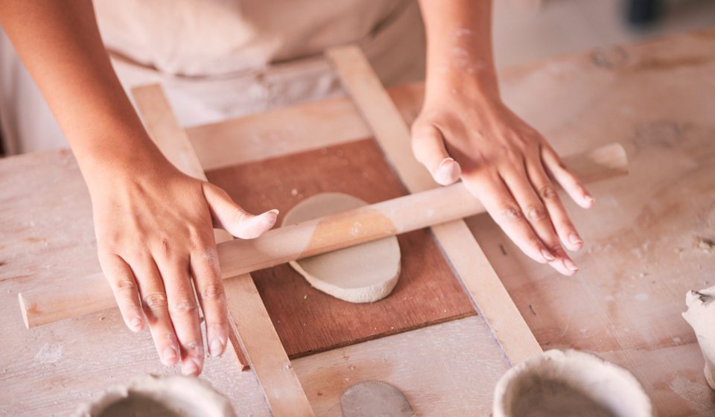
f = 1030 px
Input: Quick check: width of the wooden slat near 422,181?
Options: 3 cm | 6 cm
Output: 3 cm
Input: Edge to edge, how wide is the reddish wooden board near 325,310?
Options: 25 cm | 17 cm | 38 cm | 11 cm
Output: 17 cm
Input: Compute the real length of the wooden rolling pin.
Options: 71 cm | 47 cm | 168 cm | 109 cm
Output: 47 cm
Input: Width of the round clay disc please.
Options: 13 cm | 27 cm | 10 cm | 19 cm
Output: 10 cm
